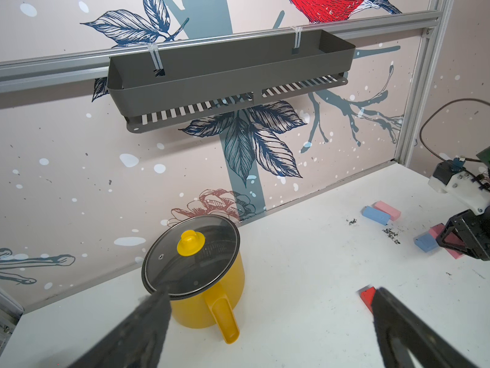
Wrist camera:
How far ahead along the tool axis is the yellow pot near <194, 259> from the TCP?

7.6 inches

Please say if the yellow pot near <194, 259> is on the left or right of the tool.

left

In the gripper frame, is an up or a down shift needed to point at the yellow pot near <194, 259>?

down

